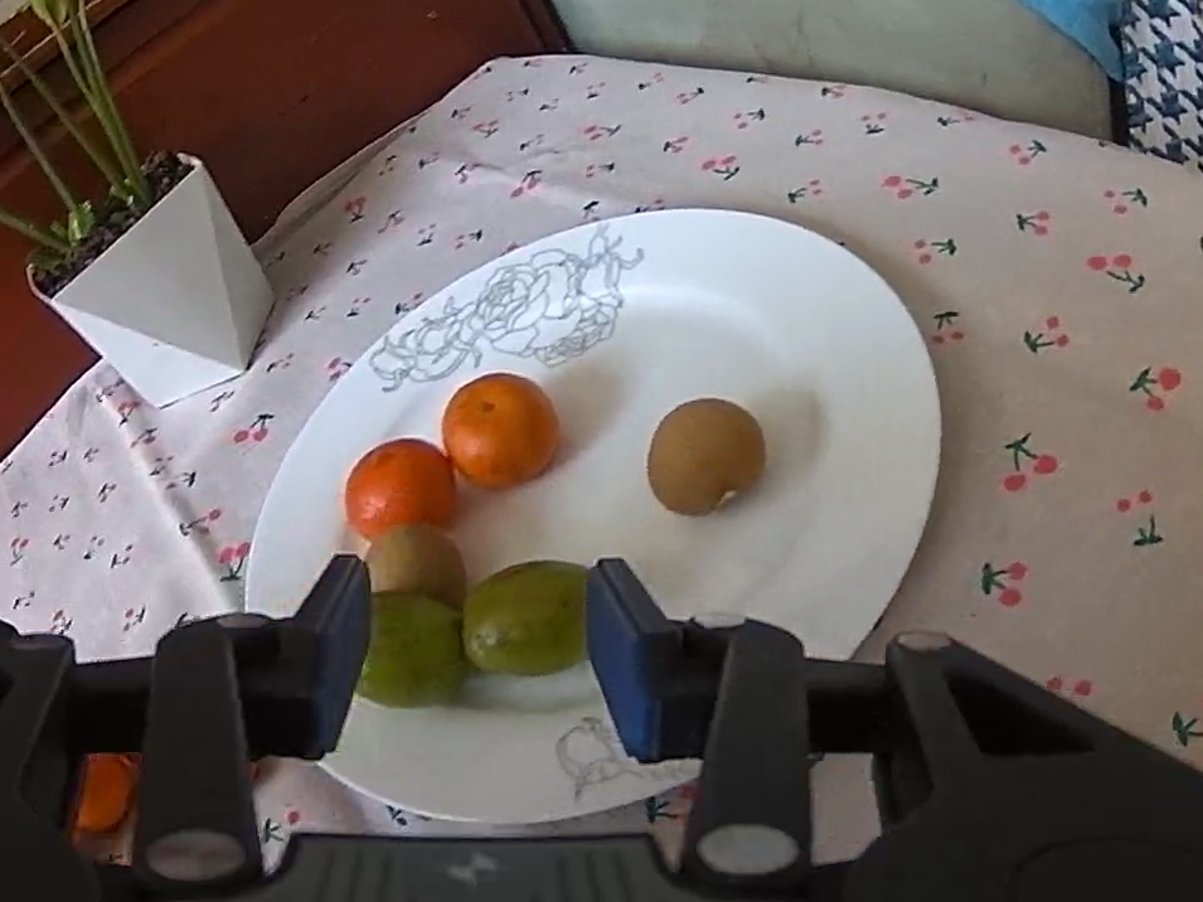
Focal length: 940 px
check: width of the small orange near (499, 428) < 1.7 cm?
No

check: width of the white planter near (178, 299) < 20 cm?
Yes

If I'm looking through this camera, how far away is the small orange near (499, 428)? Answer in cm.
25.7 cm

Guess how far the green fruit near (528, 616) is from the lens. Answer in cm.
20.4 cm

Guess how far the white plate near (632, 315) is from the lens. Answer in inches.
11.6 in

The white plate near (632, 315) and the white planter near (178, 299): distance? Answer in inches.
7.6 in

